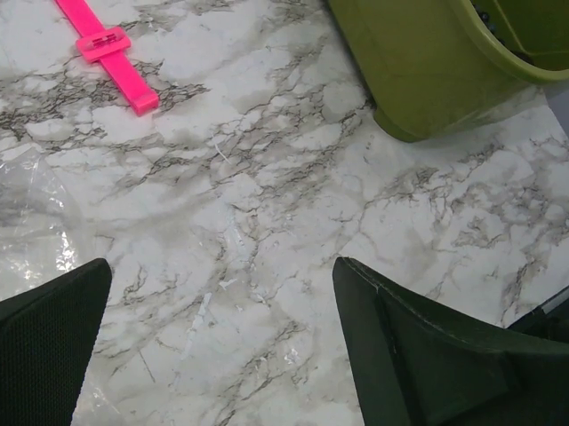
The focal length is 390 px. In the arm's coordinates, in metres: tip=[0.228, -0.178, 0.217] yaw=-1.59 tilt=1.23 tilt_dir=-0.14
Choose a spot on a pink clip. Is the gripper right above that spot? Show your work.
Pink clip: at (101, 44)
Where the gripper would land: (156, 313)
Gap right in the picture ≈ -0.071 m
Gap up in the picture ≈ 0.254 m
Picture right, in the arm's axes = (cos(yaw), sin(yaw)) = (cos(-1.59), sin(-1.59)) = (-0.019, -1.000)
Picture up, in the arm's axes = (-sin(yaw), cos(yaw)) = (1.000, -0.019)
Move = gap right · picture right + gap up · picture up = -0.071 · (-0.019, -1.000) + 0.254 · (1.000, -0.019) = (0.255, 0.066) m
Goal = tip + move = (0.228, -0.178) + (0.255, 0.066) = (0.483, -0.112) m
Distance to move = √(0.255² + 0.066²) = 0.263 m
Lined up (within 0.02 m)? 0.263 ≥ 0.02, so no
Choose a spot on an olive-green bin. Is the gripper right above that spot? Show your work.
Olive-green bin: at (442, 71)
Where the gripper would land: (156, 313)
Gap right in the picture ≈ 0.247 m
Gap up in the picture ≈ 0.225 m
Picture right, in the arm's axes = (cos(yaw), sin(yaw)) = (cos(-1.59), sin(-1.59)) = (-0.019, -1.000)
Picture up, in the arm's axes = (-sin(yaw), cos(yaw)) = (1.000, -0.019)
Move = gap right · picture right + gap up · picture up = 0.247 · (-0.019, -1.000) + 0.225 · (1.000, -0.019) = (0.220, -0.251) m
Goal = tip + move = (0.228, -0.178) + (0.220, -0.251) = (0.448, -0.429) m
Distance to move = √(0.220² + (-0.251)²) = 0.334 m
Lined up (within 0.02 m)? 0.334 ≥ 0.02, so no
